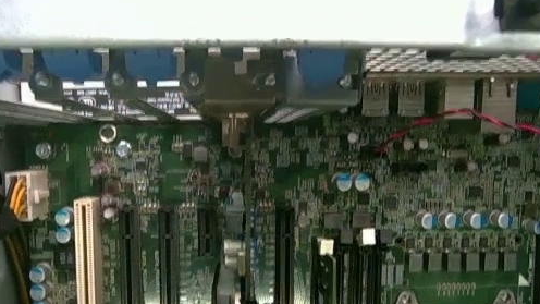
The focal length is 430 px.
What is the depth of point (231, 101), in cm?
11.6
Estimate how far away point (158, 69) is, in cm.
10.6
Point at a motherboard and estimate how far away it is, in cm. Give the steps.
Pixel: (387, 221)
Edge pixels: (31, 241), (536, 245)
Apparent span = sqrt((536 - 31)^2 + (245 - 241)^2) = 505 px
Actual span ≈ 27.4 cm
Distance from the camera = focal length * actual span / apparent span = 430 * 27.4 / 505 = 23.3 cm
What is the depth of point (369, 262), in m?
0.229
